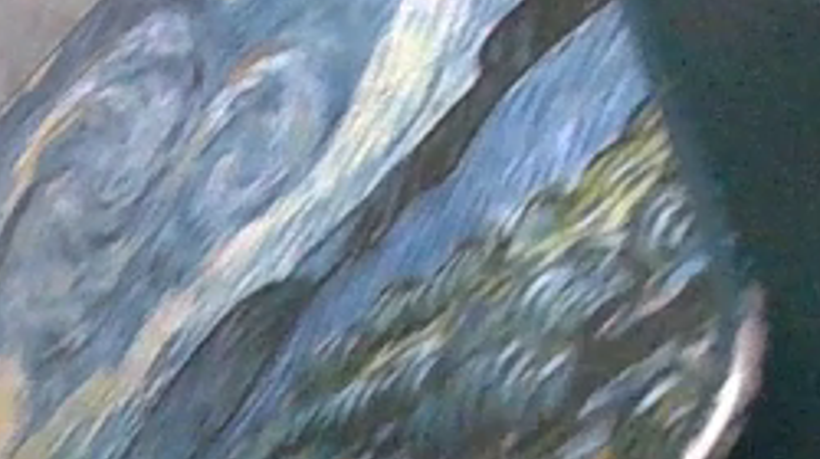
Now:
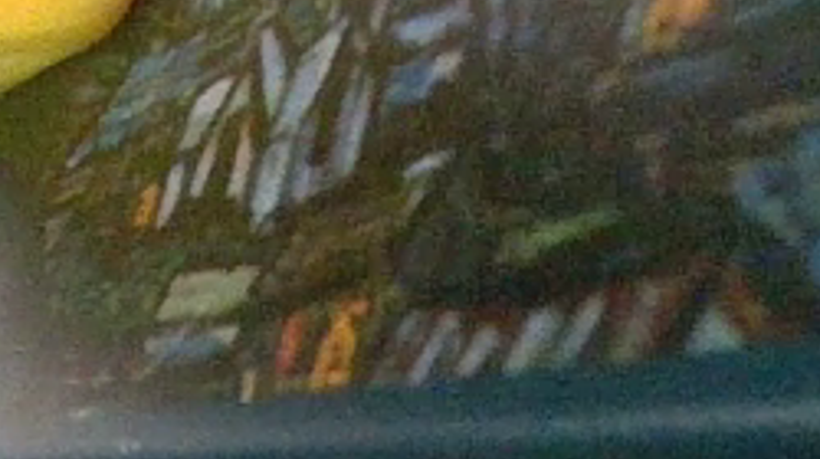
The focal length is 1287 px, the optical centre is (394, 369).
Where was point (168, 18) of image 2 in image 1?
moved
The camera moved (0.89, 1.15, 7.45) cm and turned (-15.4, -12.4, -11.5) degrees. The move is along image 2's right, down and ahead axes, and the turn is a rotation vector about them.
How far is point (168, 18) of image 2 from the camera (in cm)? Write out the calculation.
In image 1: it moved, so can't triangulate
Estimated depth ~ 7.8 cm
